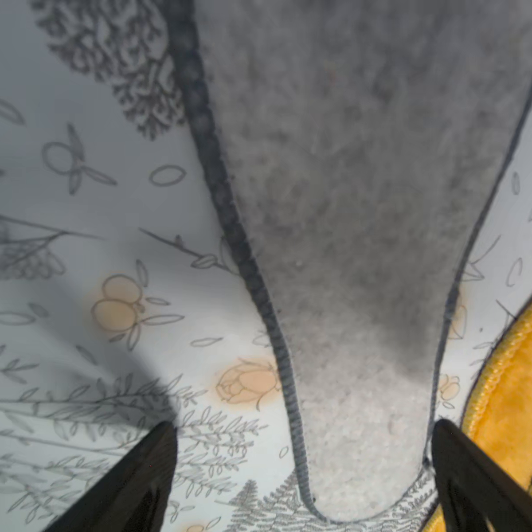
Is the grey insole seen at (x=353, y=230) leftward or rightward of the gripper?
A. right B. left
A.
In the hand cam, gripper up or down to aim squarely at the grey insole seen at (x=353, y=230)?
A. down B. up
B.
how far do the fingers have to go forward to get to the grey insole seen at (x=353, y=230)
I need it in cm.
0.9 cm
